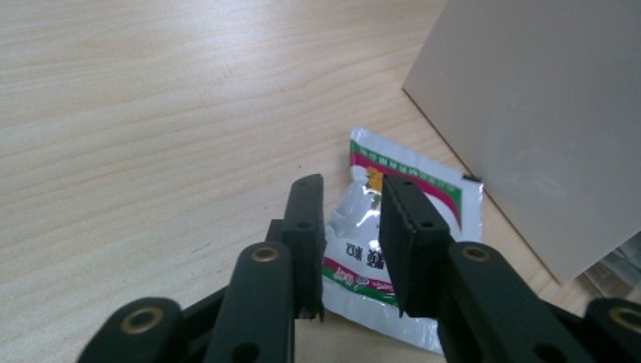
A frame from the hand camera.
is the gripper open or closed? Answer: it's open
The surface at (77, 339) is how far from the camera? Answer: ~3.8 inches
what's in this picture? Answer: a black two-fingered gripper is over a small white, green and pink packet on a light wooden surface, next to a plain grey box-like object.
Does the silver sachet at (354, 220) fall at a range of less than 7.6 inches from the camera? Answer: Yes
